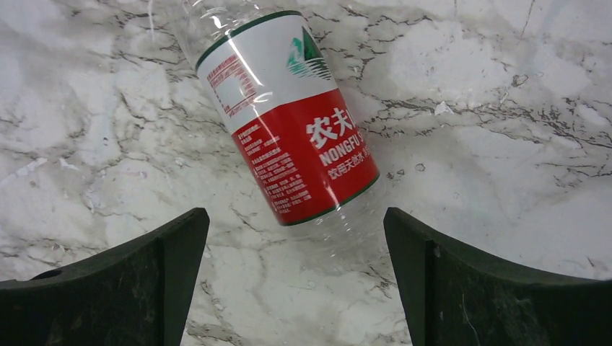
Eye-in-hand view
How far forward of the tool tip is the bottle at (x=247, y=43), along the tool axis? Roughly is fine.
Approx. 2 in
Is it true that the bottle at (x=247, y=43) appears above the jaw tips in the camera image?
Yes
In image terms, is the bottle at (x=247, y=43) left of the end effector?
Yes
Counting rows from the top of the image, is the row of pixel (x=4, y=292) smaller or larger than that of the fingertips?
Larger
